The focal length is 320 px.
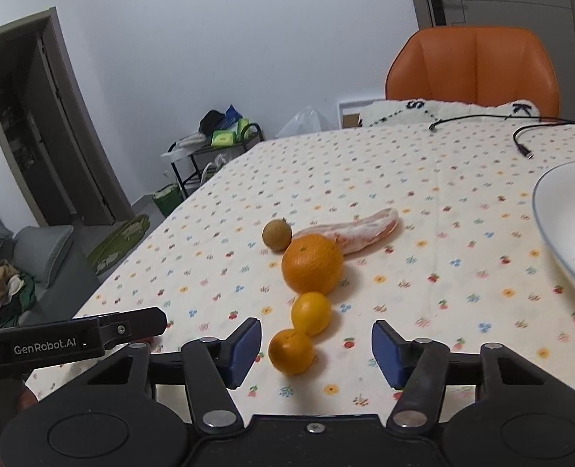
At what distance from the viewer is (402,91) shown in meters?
0.76

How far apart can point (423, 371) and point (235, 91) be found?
78.36 inches

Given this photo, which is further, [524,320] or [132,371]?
[524,320]

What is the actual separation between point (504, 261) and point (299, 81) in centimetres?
170.0

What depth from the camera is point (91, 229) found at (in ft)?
9.12

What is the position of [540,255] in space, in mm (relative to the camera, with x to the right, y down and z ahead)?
(175, 14, 175)

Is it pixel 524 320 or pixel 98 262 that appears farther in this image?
pixel 98 262

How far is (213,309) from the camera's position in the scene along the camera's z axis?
0.767ft

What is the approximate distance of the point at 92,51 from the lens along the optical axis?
195.4 cm

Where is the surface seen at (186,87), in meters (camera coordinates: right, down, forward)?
(-0.672, -0.953, 1.908)

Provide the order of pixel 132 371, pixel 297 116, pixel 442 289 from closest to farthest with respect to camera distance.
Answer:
pixel 132 371 < pixel 442 289 < pixel 297 116

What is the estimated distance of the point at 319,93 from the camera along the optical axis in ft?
5.42

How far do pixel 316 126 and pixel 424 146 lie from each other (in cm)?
123.1

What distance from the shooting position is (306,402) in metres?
0.15

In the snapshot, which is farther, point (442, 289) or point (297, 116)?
point (297, 116)

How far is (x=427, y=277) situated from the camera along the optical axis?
0.649 ft

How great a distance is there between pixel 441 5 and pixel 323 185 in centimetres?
144.7

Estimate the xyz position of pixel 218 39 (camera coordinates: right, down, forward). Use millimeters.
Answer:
(-427, -1142, 1643)

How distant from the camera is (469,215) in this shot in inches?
9.33

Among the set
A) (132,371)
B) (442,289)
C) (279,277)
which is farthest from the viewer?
(279,277)

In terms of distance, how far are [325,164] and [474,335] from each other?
0.30 metres

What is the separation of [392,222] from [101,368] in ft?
0.70

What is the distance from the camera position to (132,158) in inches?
96.76
